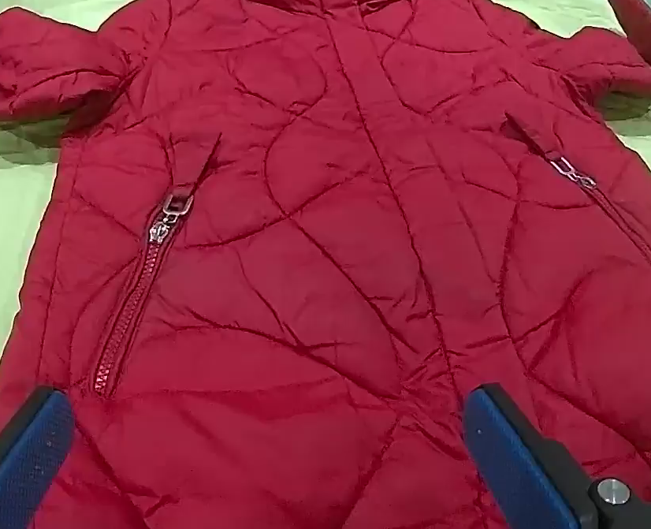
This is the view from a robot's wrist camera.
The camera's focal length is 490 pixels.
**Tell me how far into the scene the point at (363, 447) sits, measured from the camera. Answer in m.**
About 0.221 meters.

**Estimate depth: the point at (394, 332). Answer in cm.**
Estimated at 26.7 centimeters.

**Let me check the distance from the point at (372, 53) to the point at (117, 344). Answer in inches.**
They're about 14.2 inches apart.

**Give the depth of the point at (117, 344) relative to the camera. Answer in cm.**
Close to 24.2 centimeters.

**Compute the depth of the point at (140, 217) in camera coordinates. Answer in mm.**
Estimated at 291 millimeters.

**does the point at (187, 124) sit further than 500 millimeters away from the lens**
no

